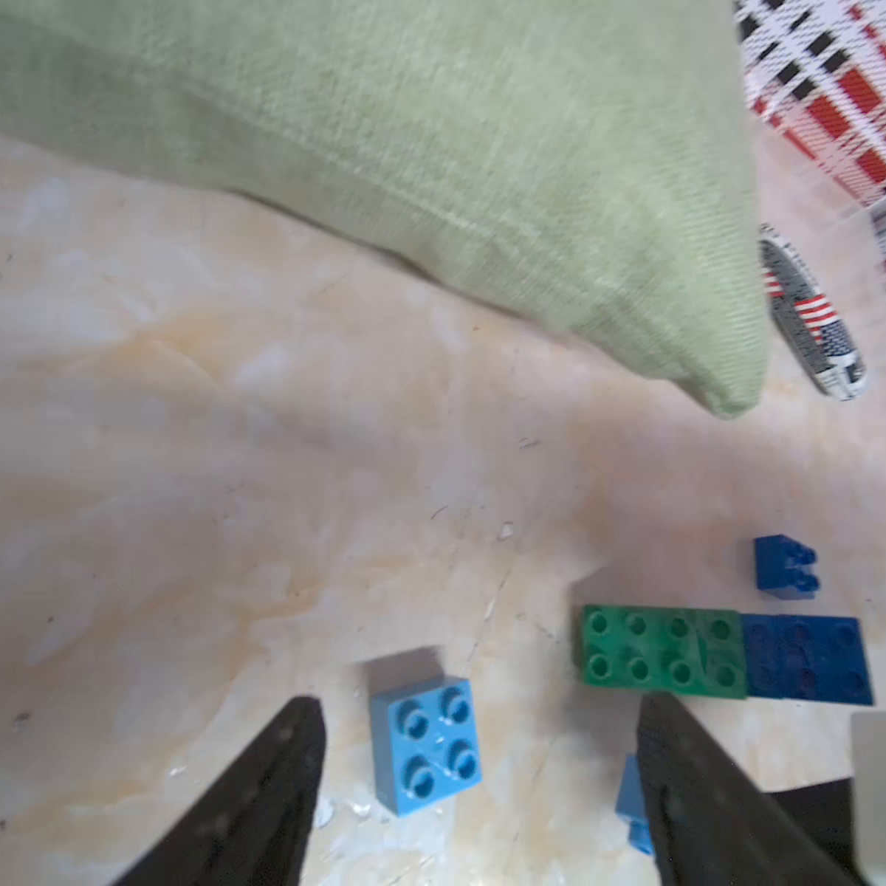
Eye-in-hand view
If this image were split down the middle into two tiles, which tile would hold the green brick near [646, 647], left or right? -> right
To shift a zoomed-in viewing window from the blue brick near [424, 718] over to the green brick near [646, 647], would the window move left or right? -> right
